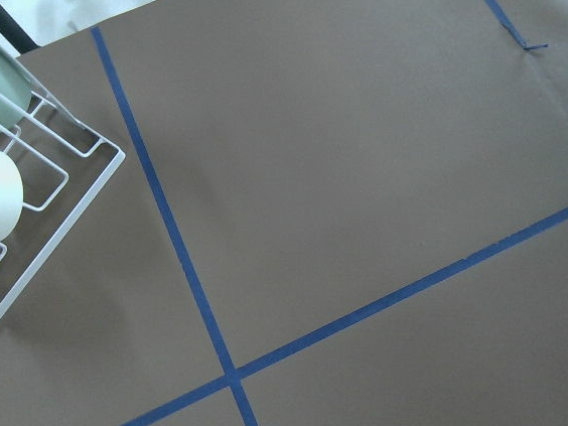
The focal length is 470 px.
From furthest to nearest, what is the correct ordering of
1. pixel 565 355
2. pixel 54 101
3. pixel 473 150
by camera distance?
pixel 54 101
pixel 473 150
pixel 565 355

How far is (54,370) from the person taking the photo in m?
0.42

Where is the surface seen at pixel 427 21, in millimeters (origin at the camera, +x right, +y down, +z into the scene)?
(152, -202, 494)

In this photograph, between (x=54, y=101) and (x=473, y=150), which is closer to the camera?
(x=473, y=150)

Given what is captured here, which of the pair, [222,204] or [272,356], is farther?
[222,204]

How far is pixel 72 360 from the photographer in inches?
16.43

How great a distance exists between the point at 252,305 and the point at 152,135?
199 millimetres

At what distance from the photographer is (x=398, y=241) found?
43.0 cm

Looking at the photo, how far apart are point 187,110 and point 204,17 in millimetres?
111

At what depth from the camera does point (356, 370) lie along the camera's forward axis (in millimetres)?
401

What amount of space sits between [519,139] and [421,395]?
0.26m

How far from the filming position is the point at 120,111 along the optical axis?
19.09 inches

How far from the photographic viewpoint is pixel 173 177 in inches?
18.14

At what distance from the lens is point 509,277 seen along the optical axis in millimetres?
415

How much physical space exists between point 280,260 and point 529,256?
0.742 ft

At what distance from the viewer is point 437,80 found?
474 millimetres

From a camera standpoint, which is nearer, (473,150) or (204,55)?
(473,150)

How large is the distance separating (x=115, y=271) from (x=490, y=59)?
0.43m

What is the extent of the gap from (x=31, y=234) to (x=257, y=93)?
25.8cm

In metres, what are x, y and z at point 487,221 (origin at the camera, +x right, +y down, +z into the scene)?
(0.189, 0.007, 0.430)

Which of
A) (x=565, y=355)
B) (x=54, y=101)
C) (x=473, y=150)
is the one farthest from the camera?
(x=54, y=101)

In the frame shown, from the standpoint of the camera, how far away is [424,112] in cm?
46.5

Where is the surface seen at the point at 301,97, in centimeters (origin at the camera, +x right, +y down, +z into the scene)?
(1.8, -11.8, 47.7)
